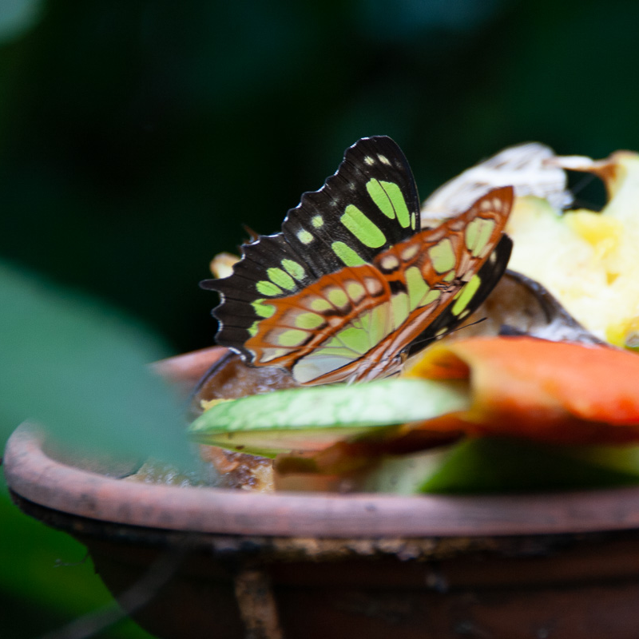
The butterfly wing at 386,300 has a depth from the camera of 21.7 centimetres.
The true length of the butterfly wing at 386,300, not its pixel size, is 5.6 centimetres.
